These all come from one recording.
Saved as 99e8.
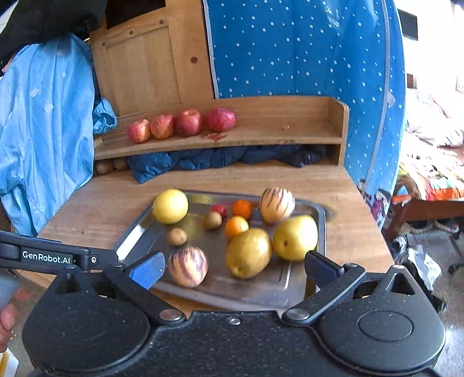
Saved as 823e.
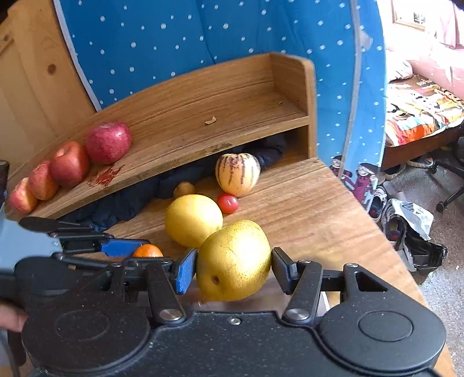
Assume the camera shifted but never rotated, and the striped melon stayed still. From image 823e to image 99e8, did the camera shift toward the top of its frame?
yes
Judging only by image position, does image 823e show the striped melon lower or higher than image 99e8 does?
higher
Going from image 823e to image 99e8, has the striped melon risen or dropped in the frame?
dropped
